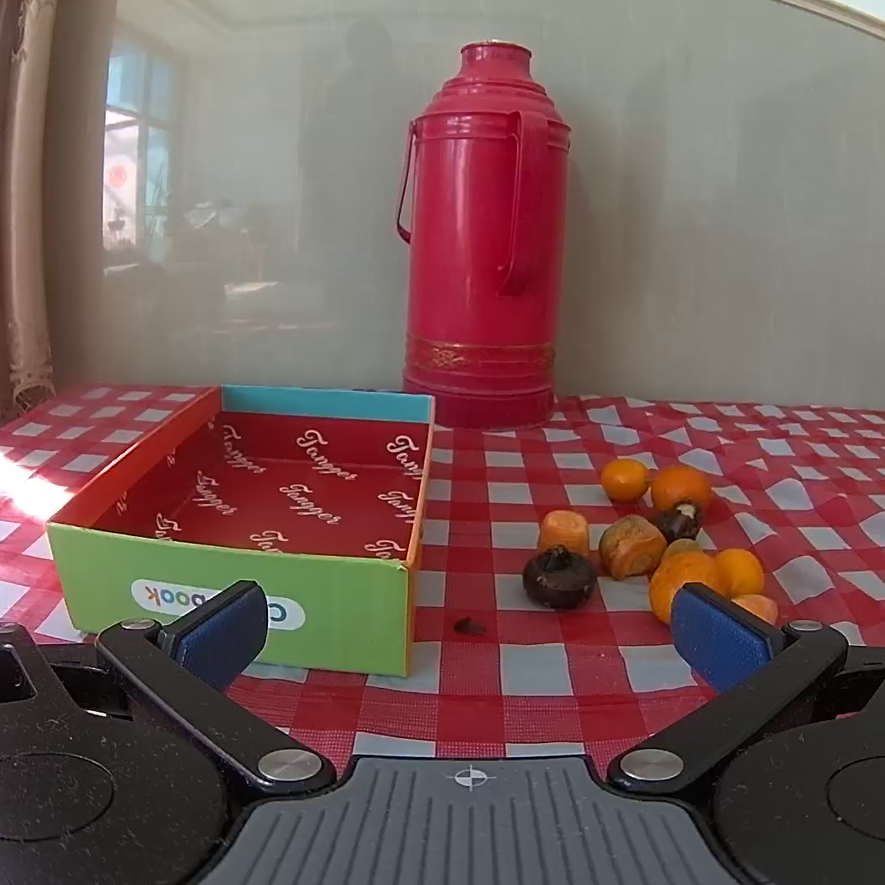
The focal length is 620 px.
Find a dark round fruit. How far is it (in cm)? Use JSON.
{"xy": [556, 577], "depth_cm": 29.8}
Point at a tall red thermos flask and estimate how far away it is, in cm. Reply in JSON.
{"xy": [487, 149], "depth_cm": 48.1}
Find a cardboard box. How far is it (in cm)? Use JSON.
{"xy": [299, 492], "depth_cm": 40.8}
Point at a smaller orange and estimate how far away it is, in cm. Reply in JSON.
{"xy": [740, 567], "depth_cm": 29.2}
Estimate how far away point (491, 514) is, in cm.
40.7
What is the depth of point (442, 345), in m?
0.554
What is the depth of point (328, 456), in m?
0.459
